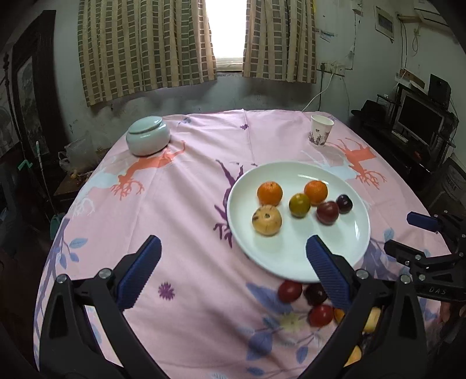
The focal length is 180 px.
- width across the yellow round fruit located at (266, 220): 4.5 centimetres
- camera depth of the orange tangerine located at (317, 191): 29.2 centimetres
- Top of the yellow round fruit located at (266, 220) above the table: 3.5 centimetres
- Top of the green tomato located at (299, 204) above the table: 3.7 centimetres
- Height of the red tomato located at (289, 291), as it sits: 2.3 centimetres
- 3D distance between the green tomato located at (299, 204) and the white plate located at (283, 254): 8.5 centimetres
